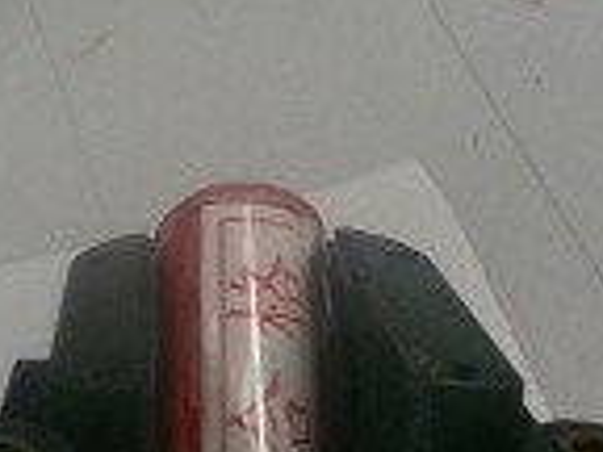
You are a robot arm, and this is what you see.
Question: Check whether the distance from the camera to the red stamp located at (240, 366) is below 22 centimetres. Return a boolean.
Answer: true

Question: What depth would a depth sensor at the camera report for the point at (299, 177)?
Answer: Around 20.1 centimetres.

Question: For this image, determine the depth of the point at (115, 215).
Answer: I'd estimate 19.1 centimetres.

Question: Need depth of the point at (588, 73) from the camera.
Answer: 22.3 centimetres from the camera.

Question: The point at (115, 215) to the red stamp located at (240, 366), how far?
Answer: About 10.5 centimetres.

